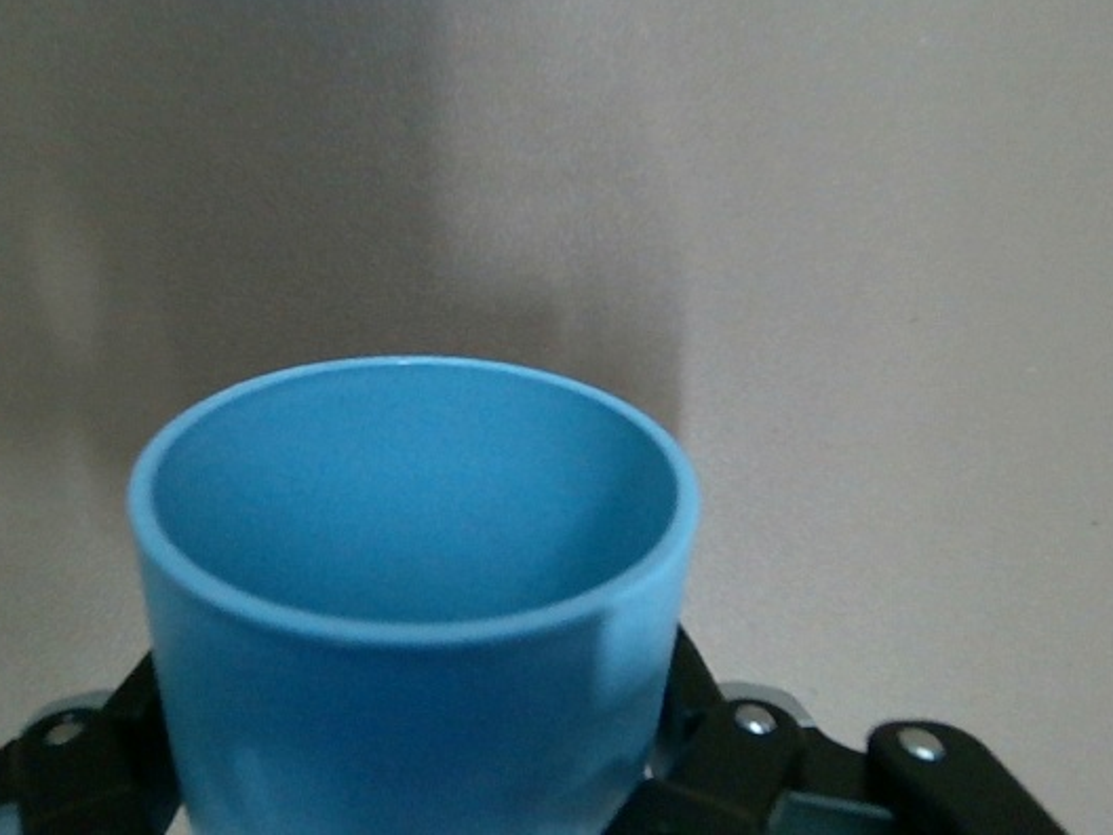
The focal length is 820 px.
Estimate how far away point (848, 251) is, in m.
0.168
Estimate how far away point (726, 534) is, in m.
0.171
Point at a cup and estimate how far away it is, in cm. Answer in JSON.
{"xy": [416, 561], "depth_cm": 15.1}
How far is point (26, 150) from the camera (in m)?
0.156
